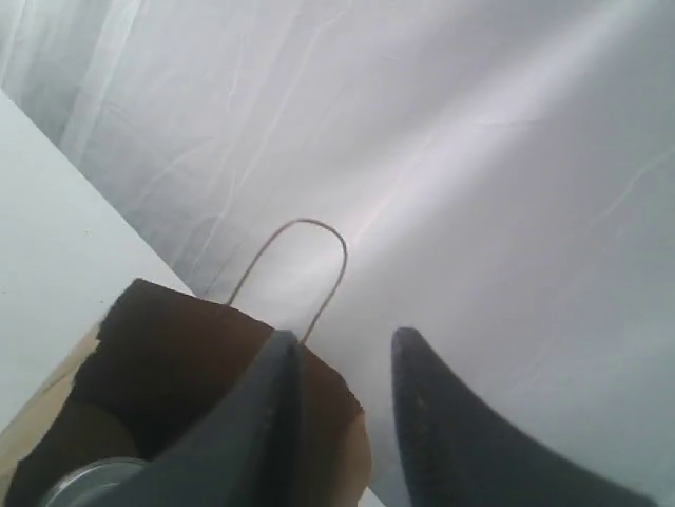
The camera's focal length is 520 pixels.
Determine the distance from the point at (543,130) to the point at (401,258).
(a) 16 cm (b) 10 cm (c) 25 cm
(c)
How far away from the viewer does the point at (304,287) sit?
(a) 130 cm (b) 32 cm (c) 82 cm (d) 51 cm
(c)
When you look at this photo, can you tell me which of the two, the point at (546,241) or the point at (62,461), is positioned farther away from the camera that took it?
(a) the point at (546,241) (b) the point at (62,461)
(a)
